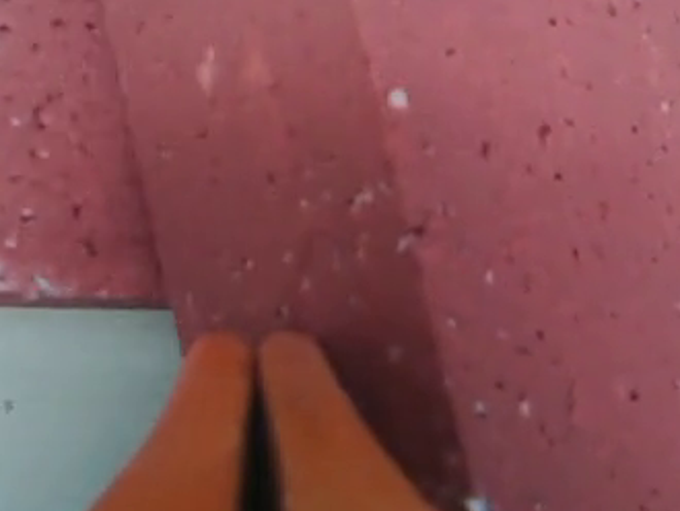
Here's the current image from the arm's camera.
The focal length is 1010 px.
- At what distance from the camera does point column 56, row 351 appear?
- About 19.0 cm.
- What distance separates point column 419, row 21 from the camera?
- About 11.1 cm.
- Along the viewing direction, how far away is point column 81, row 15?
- About 14.2 cm.
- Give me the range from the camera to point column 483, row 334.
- About 10.9 cm.
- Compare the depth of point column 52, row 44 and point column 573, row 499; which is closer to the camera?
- Point column 573, row 499.
